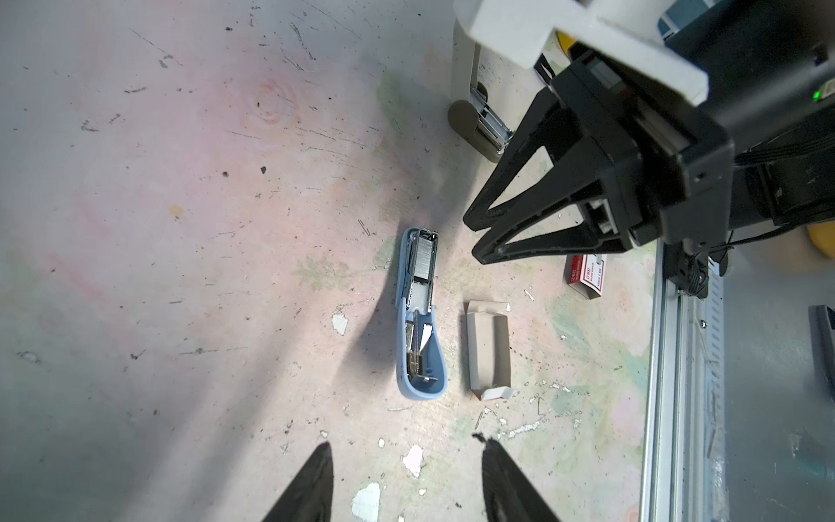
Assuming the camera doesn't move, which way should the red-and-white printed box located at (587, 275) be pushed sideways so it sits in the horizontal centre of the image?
left
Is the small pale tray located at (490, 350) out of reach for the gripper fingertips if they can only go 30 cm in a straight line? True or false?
false
